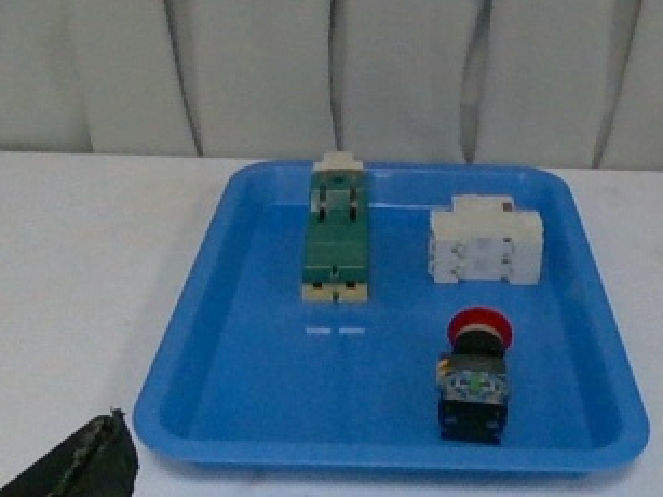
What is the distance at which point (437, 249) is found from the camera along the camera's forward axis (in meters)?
0.58

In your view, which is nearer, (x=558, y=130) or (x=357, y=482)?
(x=357, y=482)

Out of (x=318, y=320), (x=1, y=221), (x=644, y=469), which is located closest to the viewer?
(x=644, y=469)

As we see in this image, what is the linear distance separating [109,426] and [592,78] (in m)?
0.65

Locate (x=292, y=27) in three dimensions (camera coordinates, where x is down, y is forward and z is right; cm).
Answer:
(-17.5, 68.3, -3.0)

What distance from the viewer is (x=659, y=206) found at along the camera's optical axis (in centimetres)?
67.9

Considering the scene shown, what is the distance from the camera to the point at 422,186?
669 mm

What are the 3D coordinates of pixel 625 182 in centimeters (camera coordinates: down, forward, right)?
(-5.6, 71.4, 24.9)

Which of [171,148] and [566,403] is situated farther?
[171,148]

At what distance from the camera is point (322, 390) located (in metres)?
0.50

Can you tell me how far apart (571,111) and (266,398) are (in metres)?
0.37

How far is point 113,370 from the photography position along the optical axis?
0.53m

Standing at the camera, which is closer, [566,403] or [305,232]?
[566,403]

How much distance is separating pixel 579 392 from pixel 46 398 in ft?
1.00

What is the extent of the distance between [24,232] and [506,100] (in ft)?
1.27

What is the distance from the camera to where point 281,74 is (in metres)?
0.71

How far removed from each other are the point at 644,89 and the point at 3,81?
53.0cm

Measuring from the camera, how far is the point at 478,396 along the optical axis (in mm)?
444

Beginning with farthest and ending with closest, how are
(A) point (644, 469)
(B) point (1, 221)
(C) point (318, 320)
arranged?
(B) point (1, 221), (C) point (318, 320), (A) point (644, 469)

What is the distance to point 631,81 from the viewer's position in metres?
0.68

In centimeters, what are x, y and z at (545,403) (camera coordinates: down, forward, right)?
(8.7, 48.2, 12.1)

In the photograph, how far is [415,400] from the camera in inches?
19.22

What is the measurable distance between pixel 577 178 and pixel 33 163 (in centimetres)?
47.1
